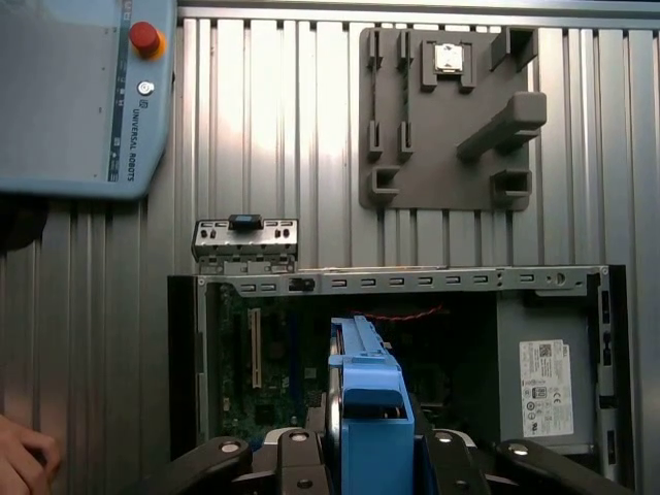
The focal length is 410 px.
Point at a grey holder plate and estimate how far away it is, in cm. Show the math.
Pixel: (420, 110)
Edges: (452, 32), (452, 208)
Size in the image = 208 − 32 = 176 px
Actual size ≈ 21.5 cm
Distance = focal length × actual size / size in the image = 410 × 21.5 / 176 = 50.1 cm
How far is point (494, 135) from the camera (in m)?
0.408
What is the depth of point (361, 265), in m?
0.484
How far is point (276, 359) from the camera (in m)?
0.456
